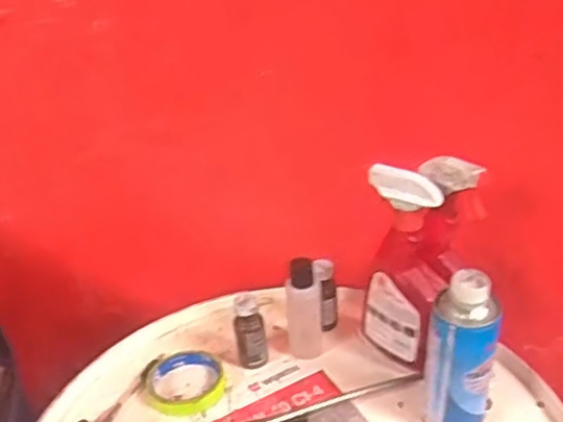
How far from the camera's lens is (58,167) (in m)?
0.911

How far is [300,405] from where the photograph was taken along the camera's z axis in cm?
75.1

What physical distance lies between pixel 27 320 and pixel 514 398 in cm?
69.1

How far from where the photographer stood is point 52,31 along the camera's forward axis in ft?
2.612

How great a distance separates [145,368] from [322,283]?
0.231 m

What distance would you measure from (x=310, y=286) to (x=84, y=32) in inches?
15.19

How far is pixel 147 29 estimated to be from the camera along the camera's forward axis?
2.567ft

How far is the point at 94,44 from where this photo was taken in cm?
80.0

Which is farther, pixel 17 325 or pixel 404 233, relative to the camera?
pixel 17 325

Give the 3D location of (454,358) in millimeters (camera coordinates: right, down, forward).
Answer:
(162, 139, 634)

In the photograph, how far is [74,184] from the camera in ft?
3.026

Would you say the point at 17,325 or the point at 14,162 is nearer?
the point at 14,162

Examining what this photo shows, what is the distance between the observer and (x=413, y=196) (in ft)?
2.235

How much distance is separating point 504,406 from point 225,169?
0.436m

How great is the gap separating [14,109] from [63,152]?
0.077m

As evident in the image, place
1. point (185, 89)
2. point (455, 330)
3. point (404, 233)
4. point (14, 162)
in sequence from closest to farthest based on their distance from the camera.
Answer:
point (455, 330), point (404, 233), point (185, 89), point (14, 162)

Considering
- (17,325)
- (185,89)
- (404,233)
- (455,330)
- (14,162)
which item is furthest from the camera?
(17,325)

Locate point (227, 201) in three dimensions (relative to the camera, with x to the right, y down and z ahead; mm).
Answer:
(-70, -12, 898)

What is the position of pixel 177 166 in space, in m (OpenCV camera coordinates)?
(-0.134, -0.058, 0.888)

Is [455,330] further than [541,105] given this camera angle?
No

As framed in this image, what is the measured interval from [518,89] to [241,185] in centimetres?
35.9

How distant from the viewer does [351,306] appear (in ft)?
2.805

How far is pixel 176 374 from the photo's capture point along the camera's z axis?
79.8 centimetres
